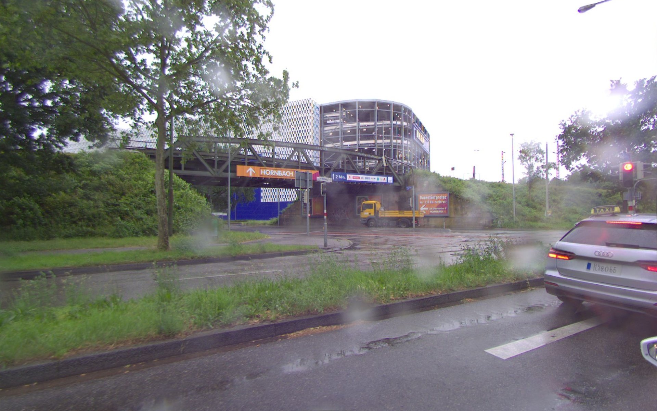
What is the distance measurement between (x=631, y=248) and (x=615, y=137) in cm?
5978

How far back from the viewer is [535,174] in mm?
47672

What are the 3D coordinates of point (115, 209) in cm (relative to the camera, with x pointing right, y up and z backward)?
(-1384, -8, -2160)

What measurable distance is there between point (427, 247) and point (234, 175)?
23.3m

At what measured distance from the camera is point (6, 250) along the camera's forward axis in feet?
37.4

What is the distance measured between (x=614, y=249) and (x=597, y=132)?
65.5 metres

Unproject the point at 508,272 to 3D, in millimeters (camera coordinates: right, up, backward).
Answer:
(3620, -1252, -6865)

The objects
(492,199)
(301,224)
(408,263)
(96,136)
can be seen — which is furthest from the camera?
(492,199)

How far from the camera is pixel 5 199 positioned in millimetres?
19390

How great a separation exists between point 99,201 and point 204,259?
1490 cm

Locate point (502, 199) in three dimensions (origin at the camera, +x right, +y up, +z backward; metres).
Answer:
(21.92, 1.07, -42.95)

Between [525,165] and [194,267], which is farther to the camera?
[525,165]

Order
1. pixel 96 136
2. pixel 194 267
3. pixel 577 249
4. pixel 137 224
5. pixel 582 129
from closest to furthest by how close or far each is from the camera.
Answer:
pixel 577 249, pixel 194 267, pixel 96 136, pixel 137 224, pixel 582 129

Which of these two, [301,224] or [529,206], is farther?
[529,206]

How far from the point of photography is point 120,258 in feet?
33.5

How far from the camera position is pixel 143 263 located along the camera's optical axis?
10314 mm

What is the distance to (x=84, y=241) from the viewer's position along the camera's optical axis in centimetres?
1617

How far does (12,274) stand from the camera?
867cm

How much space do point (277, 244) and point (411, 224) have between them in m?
23.2

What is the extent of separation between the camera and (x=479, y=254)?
7.83m

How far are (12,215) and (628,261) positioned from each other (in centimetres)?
2576

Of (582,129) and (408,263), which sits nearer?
(408,263)

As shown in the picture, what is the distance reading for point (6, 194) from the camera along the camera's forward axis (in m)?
16.5
